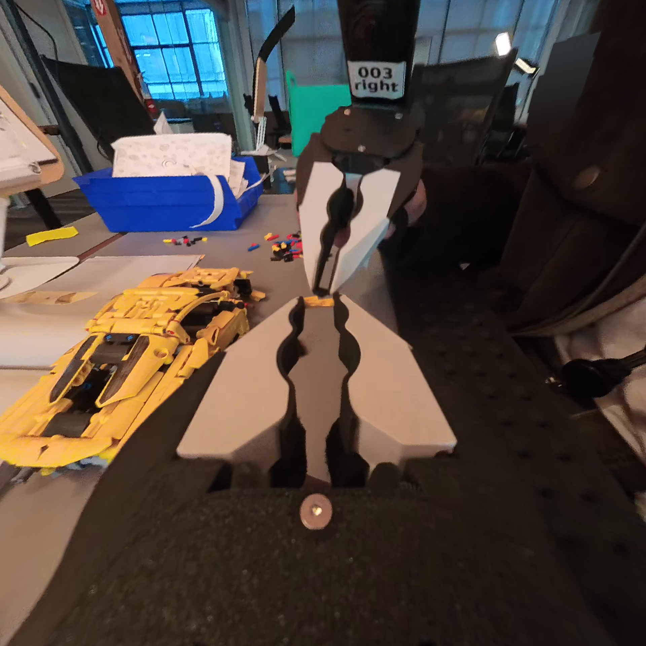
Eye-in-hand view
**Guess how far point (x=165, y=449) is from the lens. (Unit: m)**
0.064

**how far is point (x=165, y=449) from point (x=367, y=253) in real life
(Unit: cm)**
15.6

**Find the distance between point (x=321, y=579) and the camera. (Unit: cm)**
4.2

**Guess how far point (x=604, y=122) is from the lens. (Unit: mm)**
196

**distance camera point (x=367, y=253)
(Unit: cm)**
18.3

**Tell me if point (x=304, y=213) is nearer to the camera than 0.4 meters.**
Yes

